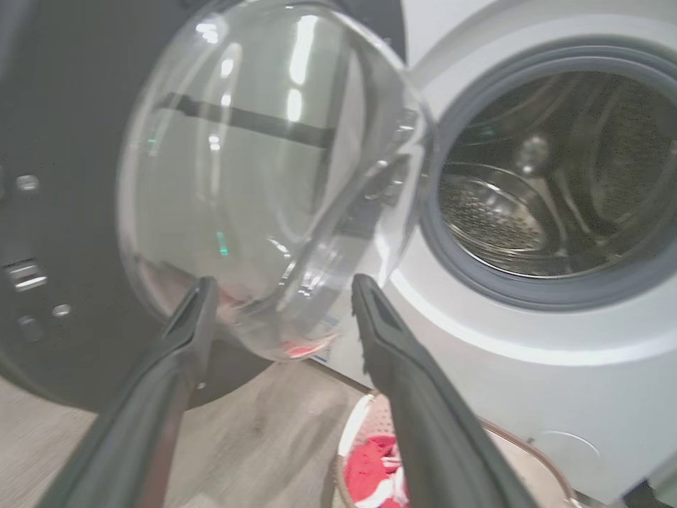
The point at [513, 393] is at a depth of 60 centimeters.
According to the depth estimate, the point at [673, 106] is 41 centimeters from the camera.
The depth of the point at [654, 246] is 46 centimeters.
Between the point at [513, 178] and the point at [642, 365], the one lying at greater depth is the point at [513, 178].
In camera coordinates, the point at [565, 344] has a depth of 55 centimeters.
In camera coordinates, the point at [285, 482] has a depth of 57 centimeters.
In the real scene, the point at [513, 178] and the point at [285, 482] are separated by 77 centimeters, point to point.
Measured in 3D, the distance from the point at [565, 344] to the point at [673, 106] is 33 centimeters.
